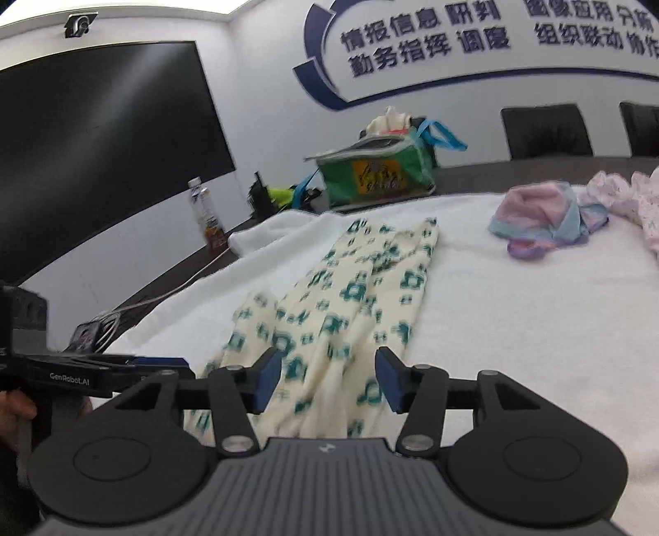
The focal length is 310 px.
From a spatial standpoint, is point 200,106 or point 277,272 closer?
point 277,272

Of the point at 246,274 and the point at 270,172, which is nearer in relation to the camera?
the point at 246,274

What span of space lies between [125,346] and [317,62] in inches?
113.03

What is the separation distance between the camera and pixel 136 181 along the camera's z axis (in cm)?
180.1

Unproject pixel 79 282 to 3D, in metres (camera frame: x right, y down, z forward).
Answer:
(-1.548, 0.012, 1.455)

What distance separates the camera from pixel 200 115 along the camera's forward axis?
223.9cm

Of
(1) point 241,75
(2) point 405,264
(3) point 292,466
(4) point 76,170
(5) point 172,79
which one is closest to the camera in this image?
(3) point 292,466

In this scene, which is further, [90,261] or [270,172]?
[270,172]

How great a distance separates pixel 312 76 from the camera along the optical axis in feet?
7.98

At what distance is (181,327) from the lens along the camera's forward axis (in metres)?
0.43

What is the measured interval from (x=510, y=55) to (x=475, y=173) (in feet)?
6.53

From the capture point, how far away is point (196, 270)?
2.374 feet

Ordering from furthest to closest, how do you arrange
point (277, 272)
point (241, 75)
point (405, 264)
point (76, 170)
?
point (241, 75) → point (76, 170) → point (277, 272) → point (405, 264)

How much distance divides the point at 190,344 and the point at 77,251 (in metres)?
1.77

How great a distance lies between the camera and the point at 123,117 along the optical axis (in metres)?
1.64

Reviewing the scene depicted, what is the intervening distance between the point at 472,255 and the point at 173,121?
2518 mm

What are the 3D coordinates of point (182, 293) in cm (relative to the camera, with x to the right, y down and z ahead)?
(-24.9, 2.2, 48.4)

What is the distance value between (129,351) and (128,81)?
2.37 m

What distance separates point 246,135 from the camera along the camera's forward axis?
2.71m

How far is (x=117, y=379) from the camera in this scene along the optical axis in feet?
0.53

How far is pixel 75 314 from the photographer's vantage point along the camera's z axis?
56.04 inches

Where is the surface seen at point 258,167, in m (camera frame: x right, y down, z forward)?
(-0.701, -1.121, 2.868)

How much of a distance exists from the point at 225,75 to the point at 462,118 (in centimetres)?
225.4
